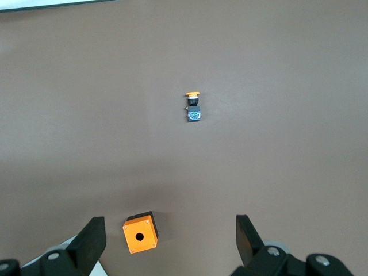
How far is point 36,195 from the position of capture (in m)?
0.62

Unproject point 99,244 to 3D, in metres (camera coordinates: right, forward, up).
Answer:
(-0.054, 0.140, -0.067)

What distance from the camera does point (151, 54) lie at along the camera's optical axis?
0.61 m

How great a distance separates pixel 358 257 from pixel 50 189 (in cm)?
92.5

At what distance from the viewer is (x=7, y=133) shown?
61.1 cm

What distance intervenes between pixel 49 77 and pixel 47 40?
0.336 feet

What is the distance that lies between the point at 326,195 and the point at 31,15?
0.97m

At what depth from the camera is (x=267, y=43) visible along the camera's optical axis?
61.6cm

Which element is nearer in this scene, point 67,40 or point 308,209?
point 67,40

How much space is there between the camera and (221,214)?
25.31 inches

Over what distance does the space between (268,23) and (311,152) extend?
383mm

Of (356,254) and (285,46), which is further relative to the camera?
(356,254)

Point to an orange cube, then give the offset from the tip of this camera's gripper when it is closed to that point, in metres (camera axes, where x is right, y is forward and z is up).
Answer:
[141,233], offset (-0.104, 0.412, -0.185)

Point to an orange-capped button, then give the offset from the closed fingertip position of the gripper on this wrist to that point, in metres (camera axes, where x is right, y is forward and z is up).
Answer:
(193,109), offset (0.034, 0.432, 0.140)

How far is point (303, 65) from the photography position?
623mm

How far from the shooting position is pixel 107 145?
62.2 cm

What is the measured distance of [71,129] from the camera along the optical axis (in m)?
0.62

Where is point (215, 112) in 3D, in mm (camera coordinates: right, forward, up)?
(84, 625, 74)
